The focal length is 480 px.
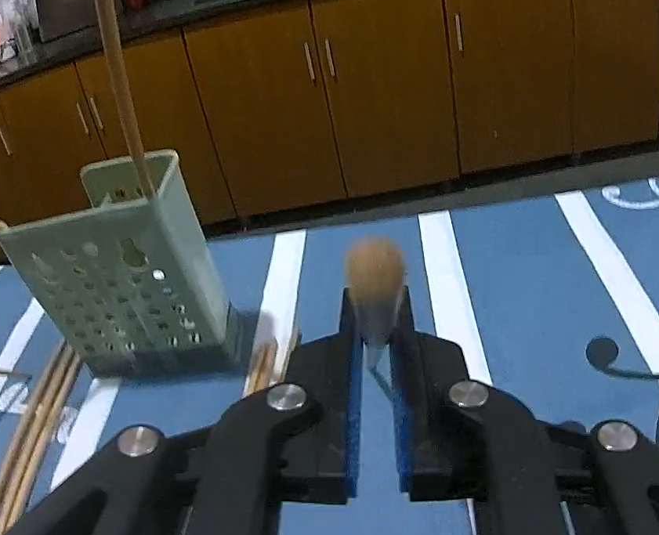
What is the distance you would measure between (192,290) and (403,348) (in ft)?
0.713

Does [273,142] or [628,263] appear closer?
[628,263]

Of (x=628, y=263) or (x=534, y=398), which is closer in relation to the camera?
(x=534, y=398)

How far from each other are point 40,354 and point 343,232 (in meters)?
0.306

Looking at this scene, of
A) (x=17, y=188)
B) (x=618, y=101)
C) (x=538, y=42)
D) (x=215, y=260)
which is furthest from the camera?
(x=17, y=188)

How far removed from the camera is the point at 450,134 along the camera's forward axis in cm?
144.8

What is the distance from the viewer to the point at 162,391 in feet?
1.078

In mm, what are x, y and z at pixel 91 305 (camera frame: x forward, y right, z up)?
(298, -161, -31)

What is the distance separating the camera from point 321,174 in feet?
5.017

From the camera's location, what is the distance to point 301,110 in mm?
1389

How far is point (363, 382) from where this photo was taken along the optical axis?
12.01 inches

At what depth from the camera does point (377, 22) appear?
4.006ft

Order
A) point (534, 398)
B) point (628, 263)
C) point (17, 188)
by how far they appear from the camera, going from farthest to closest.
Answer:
point (17, 188)
point (628, 263)
point (534, 398)

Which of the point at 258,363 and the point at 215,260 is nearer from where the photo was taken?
the point at 258,363

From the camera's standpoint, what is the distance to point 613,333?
0.931 feet

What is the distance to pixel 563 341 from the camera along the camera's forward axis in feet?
0.959

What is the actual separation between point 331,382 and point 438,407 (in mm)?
21

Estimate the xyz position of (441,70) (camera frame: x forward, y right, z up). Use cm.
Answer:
(131.0, 32.9, 58.0)

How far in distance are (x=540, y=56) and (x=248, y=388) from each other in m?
1.384

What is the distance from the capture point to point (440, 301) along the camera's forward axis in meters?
0.348

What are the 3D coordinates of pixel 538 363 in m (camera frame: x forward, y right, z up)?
(0.284, 0.131, -0.066)

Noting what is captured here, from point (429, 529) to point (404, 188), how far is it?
142.5 cm

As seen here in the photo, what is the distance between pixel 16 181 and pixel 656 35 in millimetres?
2336
